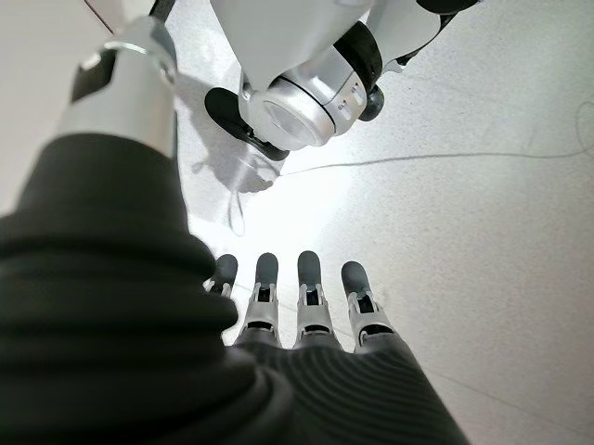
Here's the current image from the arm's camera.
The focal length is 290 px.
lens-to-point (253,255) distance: 56.7 centimeters
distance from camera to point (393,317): 61.1 centimeters
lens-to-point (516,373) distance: 64.9 centimeters
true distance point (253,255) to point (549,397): 73.7 centimeters
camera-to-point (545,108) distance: 62.1 centimeters
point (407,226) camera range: 60.3 centimeters
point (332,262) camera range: 58.8 centimeters
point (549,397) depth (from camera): 66.2 centimeters
